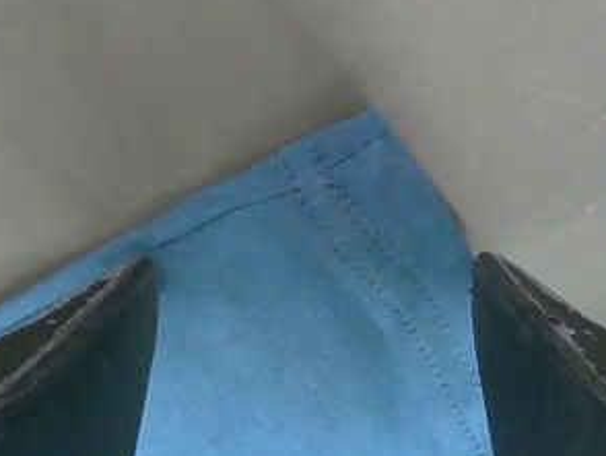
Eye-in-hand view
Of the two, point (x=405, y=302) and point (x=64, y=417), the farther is point (x=405, y=302).
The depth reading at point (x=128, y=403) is 12.9 centimetres.
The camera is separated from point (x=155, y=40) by 13.5 centimetres.
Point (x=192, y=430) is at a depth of 16.7 centimetres.
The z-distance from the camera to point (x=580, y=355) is 9.6 centimetres.
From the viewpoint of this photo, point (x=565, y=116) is 14.5 centimetres away.
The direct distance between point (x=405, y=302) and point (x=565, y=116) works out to 4.7 centimetres.
